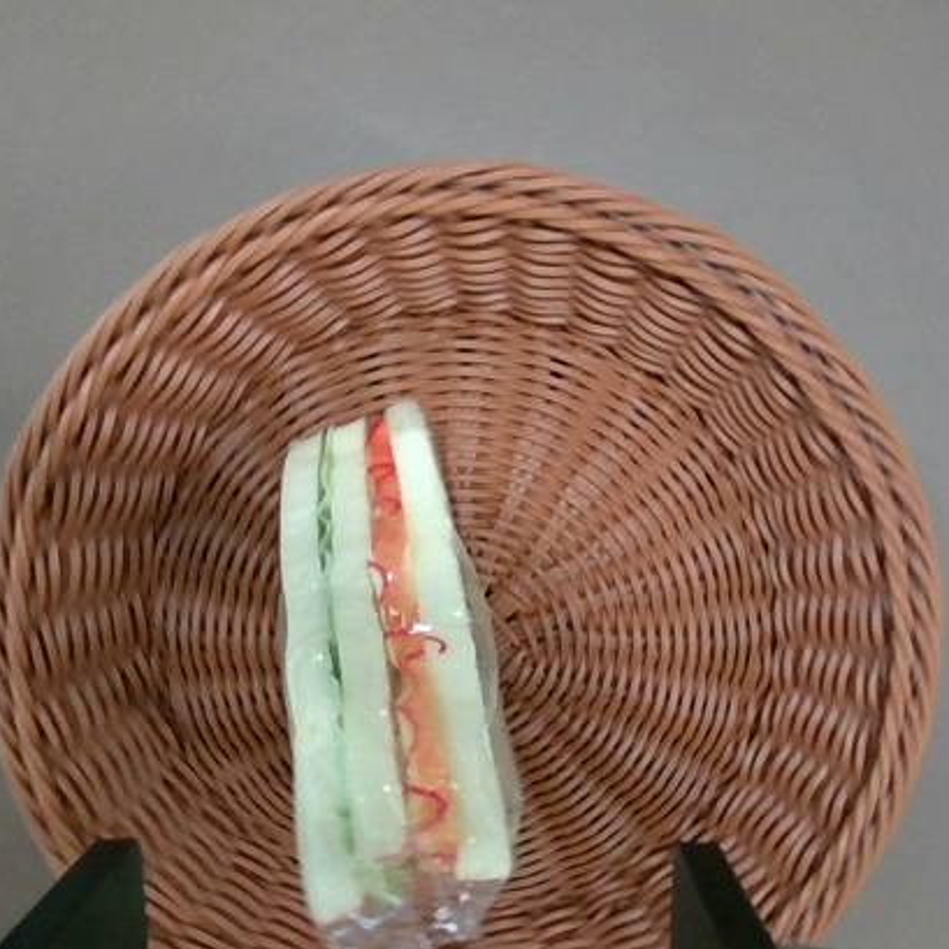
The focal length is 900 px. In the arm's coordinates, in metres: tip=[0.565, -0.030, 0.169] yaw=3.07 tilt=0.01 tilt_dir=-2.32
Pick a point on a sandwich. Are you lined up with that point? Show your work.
Sandwich: at (388, 674)
Where the gripper would land: (429, 748)
Gap right in the picture: about -0.010 m
Gap up in the picture: about 0.014 m
Picture right, in the arm's axes = (cos(yaw), sin(yaw)) = (cos(3.07), sin(3.07)) = (-0.997, 0.072)
Picture up, in the arm's axes = (-sin(yaw), cos(yaw)) = (-0.072, -0.997)
Move = gap right * picture right + gap up * picture up = -0.010 * (-0.997, 0.072) + 0.014 * (-0.072, -0.997) = (0.009, -0.015) m
Goal = tip + move = (0.565, -0.030) + (0.009, -0.015) = (0.574, -0.045) m
Length of the move = sqrt(0.009^2 + (-0.015)^2) = 0.017 m
Lined up (within 0.02 m)? 0.017 < 0.02, so yes
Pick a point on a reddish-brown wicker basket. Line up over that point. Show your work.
Reddish-brown wicker basket: at (708, 581)
Where the gripper would land: (429, 748)
Gap right in the picture: about 0.093 m
Gap up in the picture: about 0.024 m
Picture right, in the arm's axes = (cos(yaw), sin(yaw)) = (cos(3.07), sin(3.07)) = (-0.997, 0.072)
Picture up, in the arm's axes = (-sin(yaw), cos(yaw)) = (-0.072, -0.997)
Move = gap right * picture right + gap up * picture up = 0.093 * (-0.997, 0.072) + 0.024 * (-0.072, -0.997) = (-0.094, -0.017) m
Goal = tip + move = (0.565, -0.030) + (-0.094, -0.017) = (0.471, -0.047) m
Length of the move = sqrt((-0.094)^2 + (-0.017)^2) = 0.096 m
Lined up to begin with (within 0.02 m)? 0.096 >= 0.02, so no
